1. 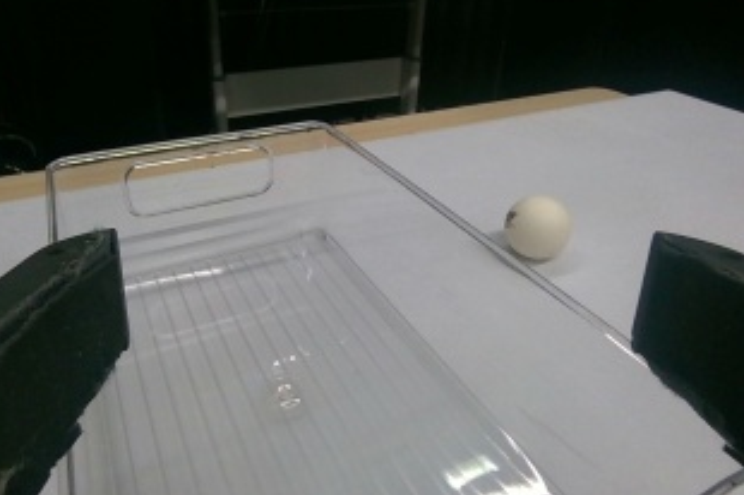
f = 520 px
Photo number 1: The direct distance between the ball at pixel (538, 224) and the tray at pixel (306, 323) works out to 15.5 cm.
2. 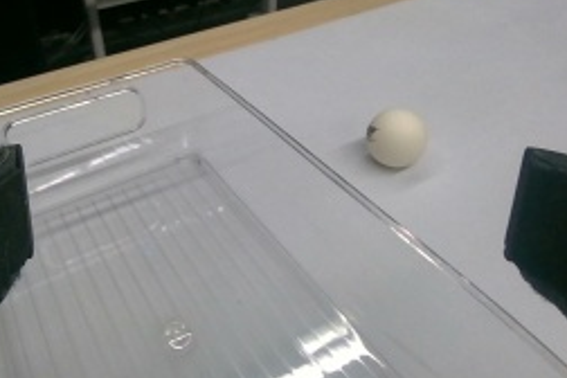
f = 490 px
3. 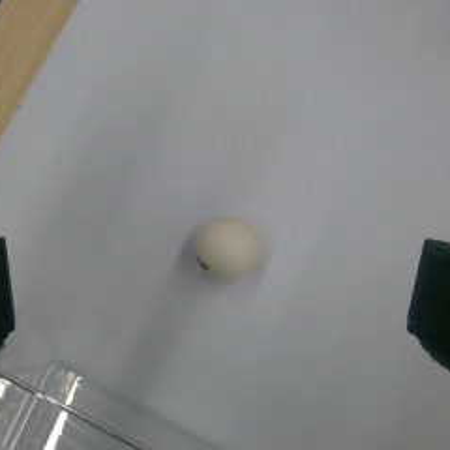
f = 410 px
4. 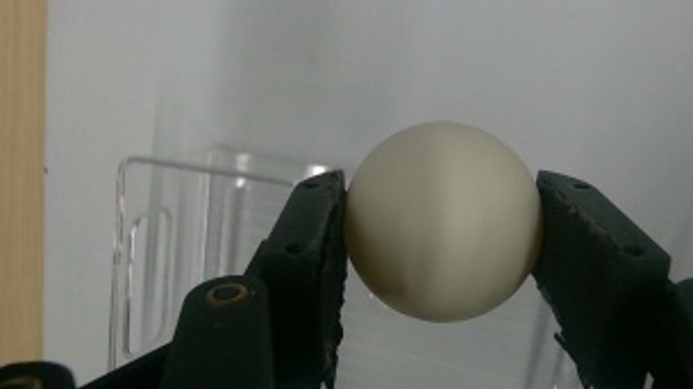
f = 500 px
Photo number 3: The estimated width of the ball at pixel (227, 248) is 4.0 cm.
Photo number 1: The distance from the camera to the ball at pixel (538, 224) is 32.0 cm.
